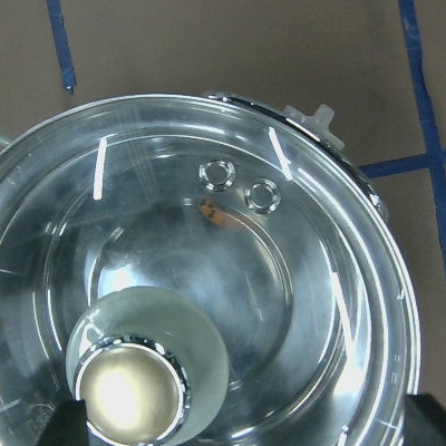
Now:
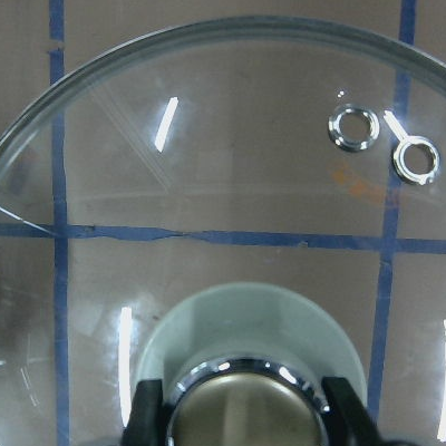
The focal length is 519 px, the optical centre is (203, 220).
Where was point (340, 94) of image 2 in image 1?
out of view
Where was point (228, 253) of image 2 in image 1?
out of view
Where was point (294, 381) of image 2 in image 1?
moved
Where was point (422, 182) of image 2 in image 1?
out of view
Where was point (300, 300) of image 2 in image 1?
moved
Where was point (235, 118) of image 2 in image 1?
out of view
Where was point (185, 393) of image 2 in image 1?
moved
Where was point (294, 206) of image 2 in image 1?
out of view
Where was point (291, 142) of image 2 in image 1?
out of view
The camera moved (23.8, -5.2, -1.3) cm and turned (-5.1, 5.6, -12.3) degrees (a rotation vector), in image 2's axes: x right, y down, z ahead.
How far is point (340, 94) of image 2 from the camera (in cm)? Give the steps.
Match in image 1: out of view, so can't triangulate
Depth by eye ~ 33.7 cm
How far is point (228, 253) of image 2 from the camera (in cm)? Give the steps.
Match in image 1: out of view, so can't triangulate
Depth by eye ~ 37.2 cm
